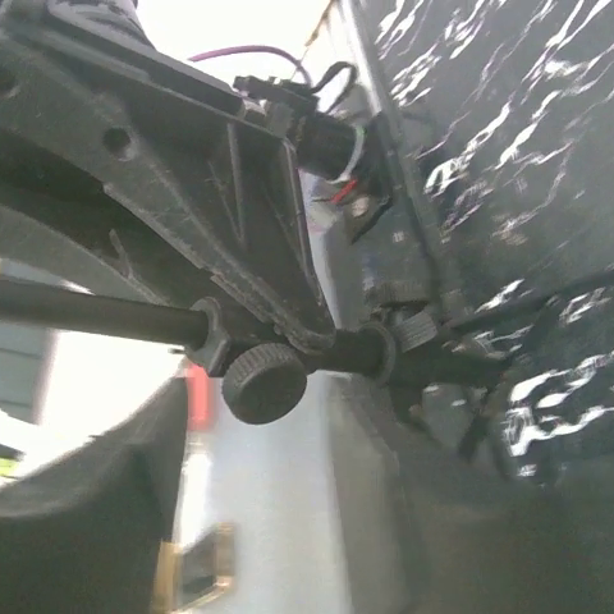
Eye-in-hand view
5 cm: is the small knurled knob near (266, 374) wider than that? No.
